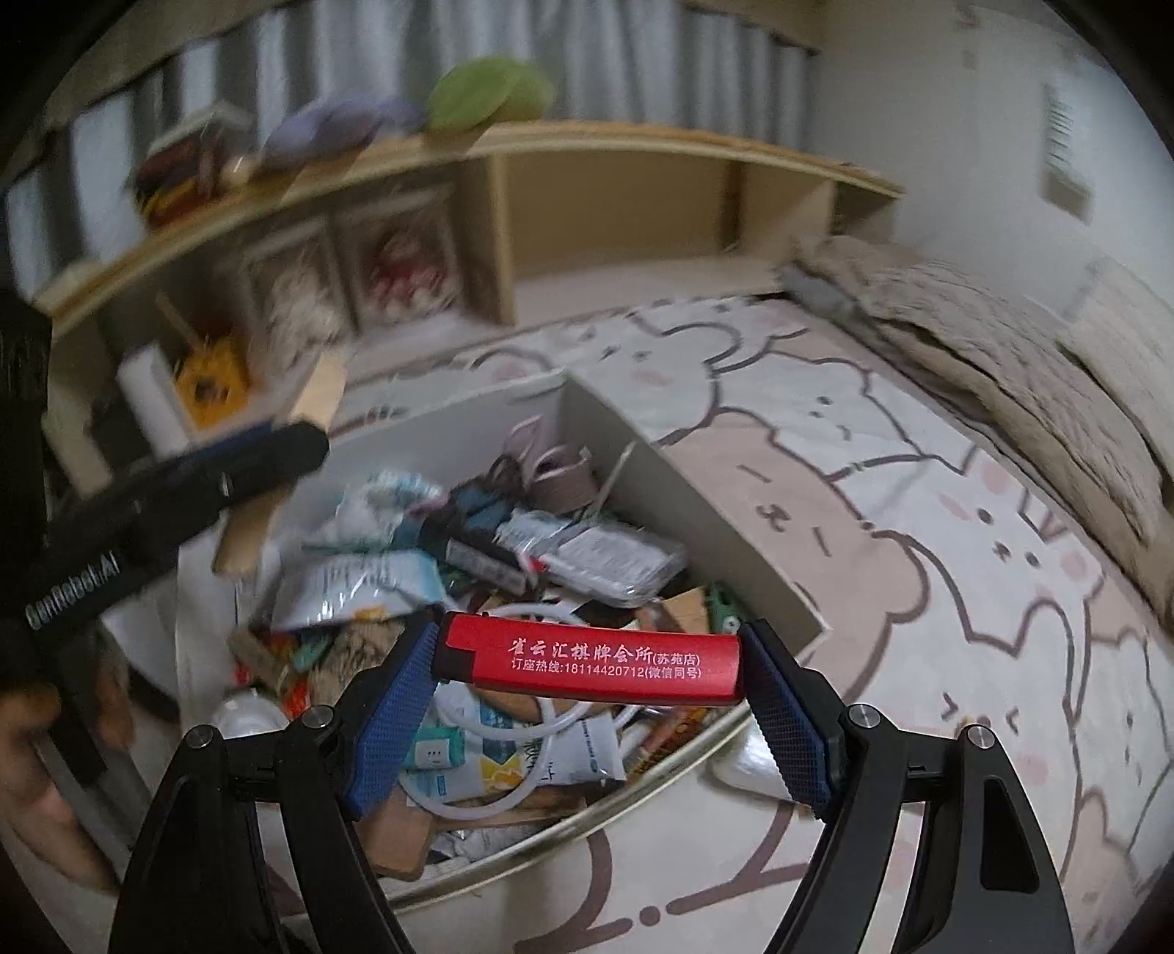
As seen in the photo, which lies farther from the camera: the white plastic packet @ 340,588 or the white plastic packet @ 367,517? The white plastic packet @ 367,517 lies farther out.
